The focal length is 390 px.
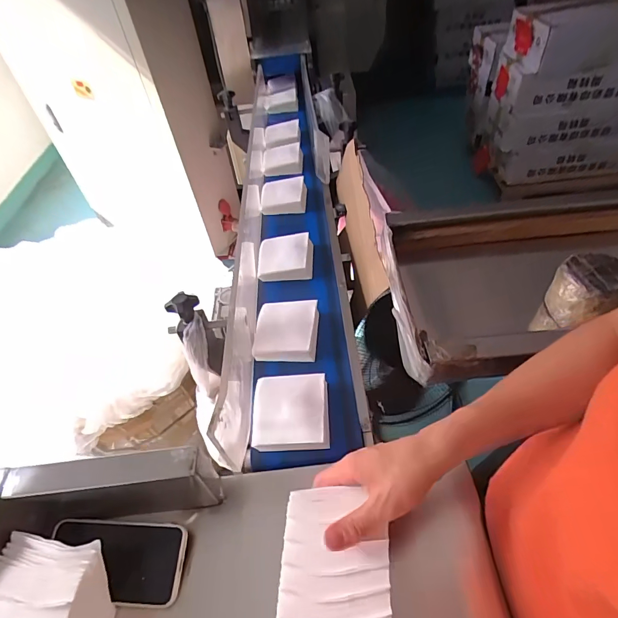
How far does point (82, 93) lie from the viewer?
1605mm

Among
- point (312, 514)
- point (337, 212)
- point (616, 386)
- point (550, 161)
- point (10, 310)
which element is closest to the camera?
point (616, 386)

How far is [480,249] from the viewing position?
697 millimetres

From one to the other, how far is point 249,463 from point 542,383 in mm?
351

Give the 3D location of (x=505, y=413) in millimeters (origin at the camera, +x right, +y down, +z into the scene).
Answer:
(180, 96, 362)

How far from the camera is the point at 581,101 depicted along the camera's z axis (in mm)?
2053

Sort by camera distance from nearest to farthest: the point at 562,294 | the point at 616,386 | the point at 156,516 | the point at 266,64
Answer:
the point at 616,386, the point at 156,516, the point at 562,294, the point at 266,64

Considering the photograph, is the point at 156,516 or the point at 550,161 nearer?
the point at 156,516

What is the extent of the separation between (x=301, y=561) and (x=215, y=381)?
374 mm

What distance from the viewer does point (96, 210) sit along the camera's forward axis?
2375 millimetres

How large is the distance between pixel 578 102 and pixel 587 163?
37.0 cm

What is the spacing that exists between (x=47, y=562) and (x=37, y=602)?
0.034 m

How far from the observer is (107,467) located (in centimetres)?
40.7

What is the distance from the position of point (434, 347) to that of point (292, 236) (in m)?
0.378

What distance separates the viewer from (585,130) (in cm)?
215.5

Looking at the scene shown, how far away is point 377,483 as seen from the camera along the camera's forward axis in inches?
13.97

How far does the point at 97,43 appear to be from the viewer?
1.339 meters

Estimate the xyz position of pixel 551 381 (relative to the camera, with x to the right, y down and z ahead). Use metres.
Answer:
(0.226, 0.067, 0.368)

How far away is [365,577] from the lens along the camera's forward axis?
0.332 m

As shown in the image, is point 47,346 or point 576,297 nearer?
point 576,297

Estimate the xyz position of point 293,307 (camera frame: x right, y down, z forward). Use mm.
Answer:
(-25, -2, 625)

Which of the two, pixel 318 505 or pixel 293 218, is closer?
pixel 318 505

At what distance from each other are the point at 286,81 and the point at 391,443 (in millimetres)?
1339
